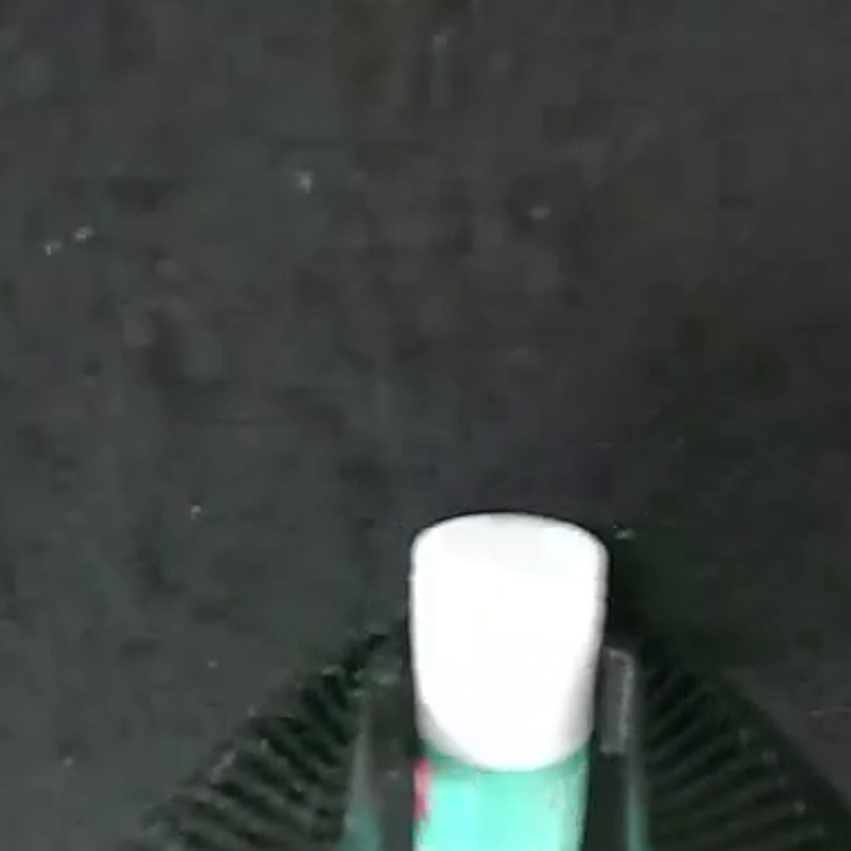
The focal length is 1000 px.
need width of the white cap
[a] 35mm [b] 22mm [c] 94mm [d] 58mm
Answer: [b]
Actual length of the white cap, please.
[a] 8mm [b] 60mm [c] 15mm [d] 30mm
Answer: [d]
